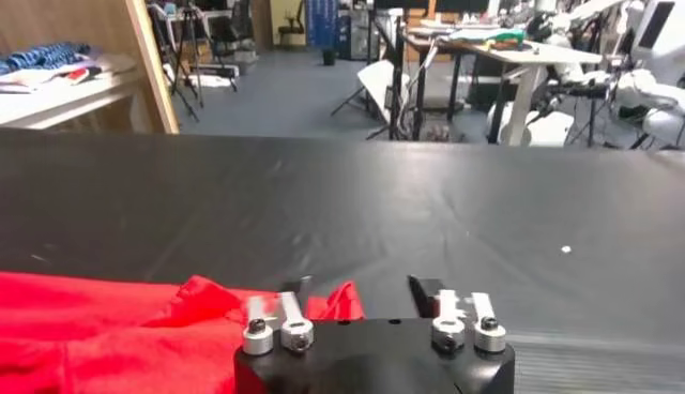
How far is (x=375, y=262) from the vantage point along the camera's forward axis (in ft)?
0.981

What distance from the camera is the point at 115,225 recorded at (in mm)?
343

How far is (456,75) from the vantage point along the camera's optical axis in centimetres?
301.0

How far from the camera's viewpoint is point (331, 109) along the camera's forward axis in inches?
133.21

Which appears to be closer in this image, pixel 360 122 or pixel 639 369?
pixel 639 369

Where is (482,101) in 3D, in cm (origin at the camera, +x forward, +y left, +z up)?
(346.6, -135.7, 100.4)

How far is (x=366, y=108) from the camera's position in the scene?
334.5cm

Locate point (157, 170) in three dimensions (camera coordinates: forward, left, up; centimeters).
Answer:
(44.7, 23.8, 4.1)

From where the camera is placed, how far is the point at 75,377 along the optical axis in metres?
0.182

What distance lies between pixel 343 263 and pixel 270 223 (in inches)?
3.64

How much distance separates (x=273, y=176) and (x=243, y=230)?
11.3 centimetres

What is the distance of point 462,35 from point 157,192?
1.639m

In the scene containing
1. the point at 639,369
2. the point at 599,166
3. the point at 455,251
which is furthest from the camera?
the point at 599,166

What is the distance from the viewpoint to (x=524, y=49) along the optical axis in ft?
4.433

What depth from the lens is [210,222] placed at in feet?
1.144

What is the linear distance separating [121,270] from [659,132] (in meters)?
1.785

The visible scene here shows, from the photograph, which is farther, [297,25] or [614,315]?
[297,25]

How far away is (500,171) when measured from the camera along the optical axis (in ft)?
1.457

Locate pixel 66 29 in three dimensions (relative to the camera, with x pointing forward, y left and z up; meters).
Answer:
(1.207, 0.960, 0.599)

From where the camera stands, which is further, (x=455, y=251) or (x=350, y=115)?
(x=350, y=115)

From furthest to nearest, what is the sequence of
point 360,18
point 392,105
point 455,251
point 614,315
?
point 360,18 > point 392,105 > point 455,251 > point 614,315

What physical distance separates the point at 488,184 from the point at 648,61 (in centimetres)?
143.7

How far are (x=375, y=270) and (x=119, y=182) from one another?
1.086 feet
